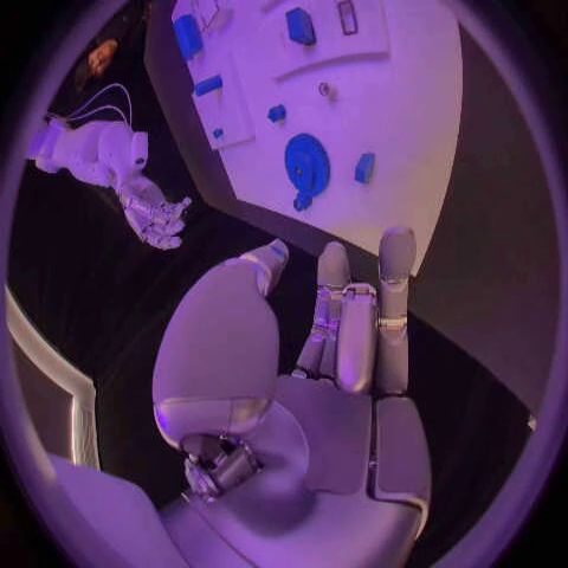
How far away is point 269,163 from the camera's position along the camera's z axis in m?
0.220

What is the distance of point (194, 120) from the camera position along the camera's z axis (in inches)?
10.81

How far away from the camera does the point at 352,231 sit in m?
0.193

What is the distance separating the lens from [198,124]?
281 millimetres

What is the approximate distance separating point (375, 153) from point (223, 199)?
463 mm

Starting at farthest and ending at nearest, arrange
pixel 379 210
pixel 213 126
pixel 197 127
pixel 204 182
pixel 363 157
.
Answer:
1. pixel 204 182
2. pixel 197 127
3. pixel 213 126
4. pixel 379 210
5. pixel 363 157

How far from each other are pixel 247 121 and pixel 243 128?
0.043ft

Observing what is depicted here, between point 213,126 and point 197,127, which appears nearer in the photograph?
point 213,126

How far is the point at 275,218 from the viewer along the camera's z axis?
0.311 metres

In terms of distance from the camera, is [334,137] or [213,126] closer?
[334,137]

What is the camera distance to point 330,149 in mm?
140

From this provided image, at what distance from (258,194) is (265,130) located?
122mm

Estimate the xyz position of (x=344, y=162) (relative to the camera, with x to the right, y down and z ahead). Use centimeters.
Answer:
(6.1, -10.0, 13.9)

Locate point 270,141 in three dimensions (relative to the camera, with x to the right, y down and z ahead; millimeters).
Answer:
(-20, -158, 188)

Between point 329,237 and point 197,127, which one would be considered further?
point 197,127

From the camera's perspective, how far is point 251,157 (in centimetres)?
23.8

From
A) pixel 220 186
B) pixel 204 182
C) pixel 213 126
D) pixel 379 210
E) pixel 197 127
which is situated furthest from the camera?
pixel 204 182

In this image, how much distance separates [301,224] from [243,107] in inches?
6.84

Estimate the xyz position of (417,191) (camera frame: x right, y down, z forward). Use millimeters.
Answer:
(115, -65, 102)

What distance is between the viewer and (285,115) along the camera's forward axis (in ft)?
0.479

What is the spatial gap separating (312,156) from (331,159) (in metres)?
0.020

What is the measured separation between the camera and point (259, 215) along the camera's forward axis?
1.150 feet

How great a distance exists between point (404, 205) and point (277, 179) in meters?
0.181
